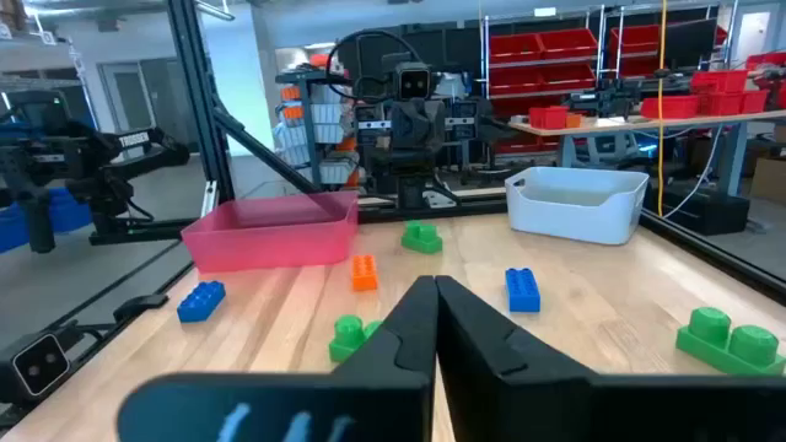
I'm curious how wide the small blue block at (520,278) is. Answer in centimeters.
Best guess: 3.2 centimeters.

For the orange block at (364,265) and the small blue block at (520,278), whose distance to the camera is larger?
The orange block is more distant.

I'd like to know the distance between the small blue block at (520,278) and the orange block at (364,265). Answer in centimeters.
Best guess: 19.8 centimeters.

